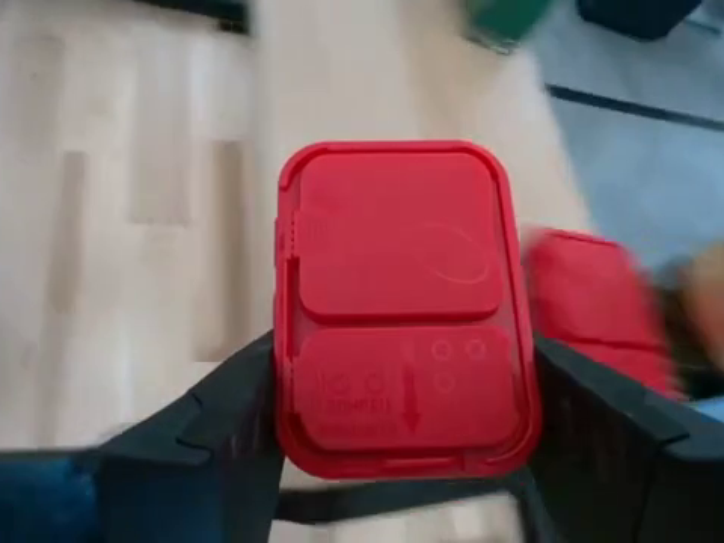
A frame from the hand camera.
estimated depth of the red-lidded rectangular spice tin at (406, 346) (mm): 86
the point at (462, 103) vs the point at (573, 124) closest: point at (462, 103)
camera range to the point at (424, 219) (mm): 93
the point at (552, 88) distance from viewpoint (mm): 1992
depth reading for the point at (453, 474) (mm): 82
